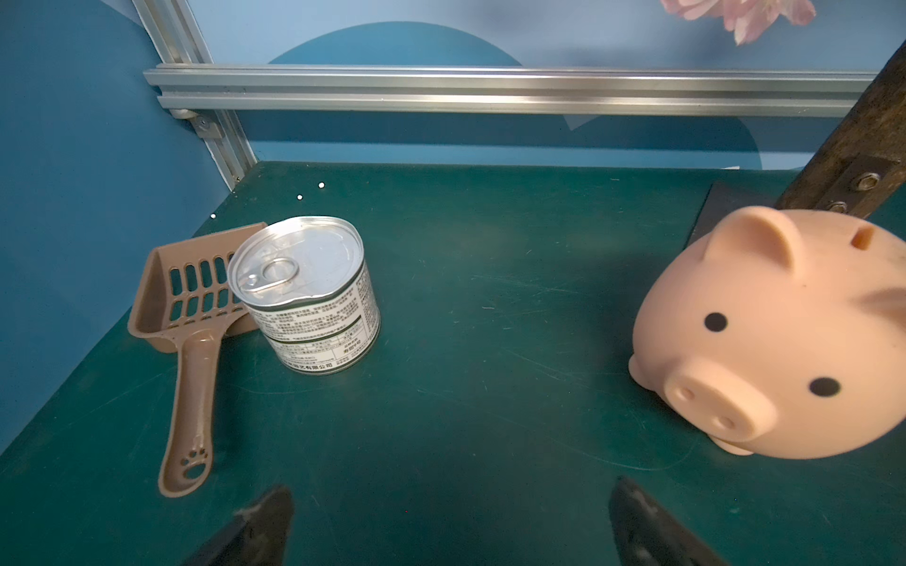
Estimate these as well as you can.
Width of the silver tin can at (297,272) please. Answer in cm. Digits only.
6.6
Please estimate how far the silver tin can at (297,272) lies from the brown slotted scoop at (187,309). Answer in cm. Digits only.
13.0
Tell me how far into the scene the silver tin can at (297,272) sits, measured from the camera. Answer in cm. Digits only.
17.1
